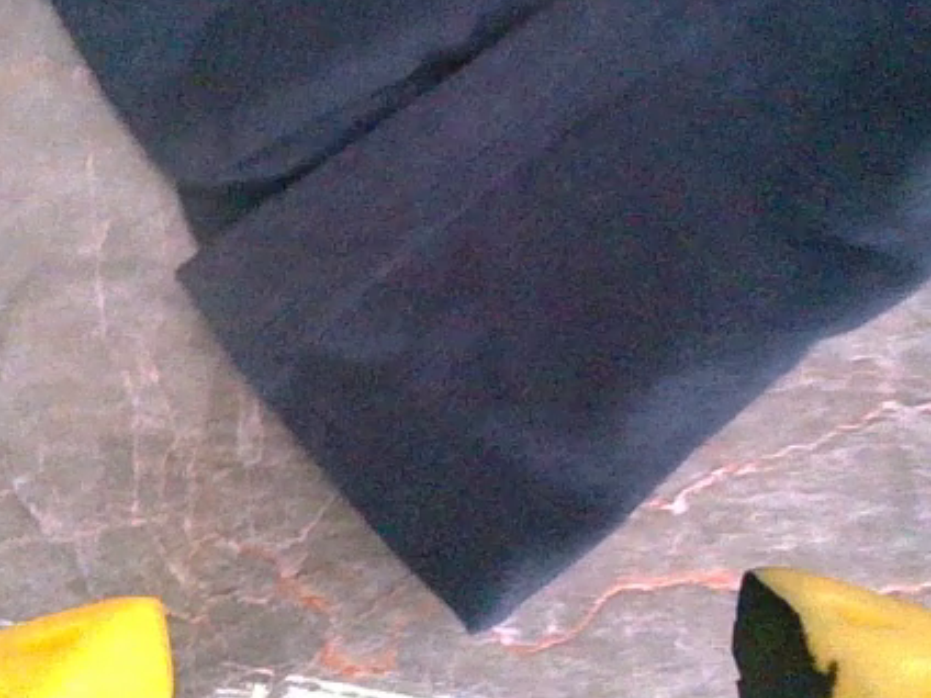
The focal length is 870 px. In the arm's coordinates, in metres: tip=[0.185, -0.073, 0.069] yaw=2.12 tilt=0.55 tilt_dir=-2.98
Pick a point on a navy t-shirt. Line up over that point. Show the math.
Navy t-shirt: pixel (624, 275)
Spot straight below the gripper: (378, 518)
Error right in the image: about 0.046 m
Error up in the image: about 0.042 m
Image right, in the arm's axes = (cos(yaw), sin(yaw)) = (cos(2.12), sin(2.12)) = (-0.522, 0.853)
Image up, in the arm's axes = (-sin(yaw), cos(yaw)) = (-0.853, -0.522)
Move = error right * image right + error up * image up = 0.046 * (-0.522, 0.853) + 0.042 * (-0.853, -0.522) = (-0.060, 0.017) m
Goal = tip + move = (0.185, -0.073) + (-0.060, 0.017) = (0.125, -0.056) m
Length of the move = sqrt((-0.060)^2 + 0.017^2) = 0.062 m
Lined up before moving (within 0.02 m)? 0.062 >= 0.02, so no
